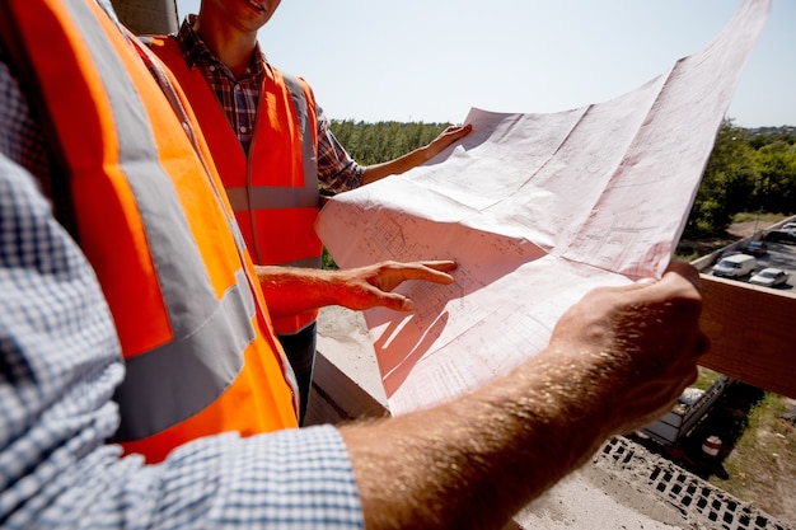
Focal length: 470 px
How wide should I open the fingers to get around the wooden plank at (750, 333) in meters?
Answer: 0.142 metres
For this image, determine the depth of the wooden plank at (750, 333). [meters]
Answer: 0.602 metres
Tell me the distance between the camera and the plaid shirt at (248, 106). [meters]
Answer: 1.017 metres
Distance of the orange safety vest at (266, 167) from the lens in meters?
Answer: 1.005 metres
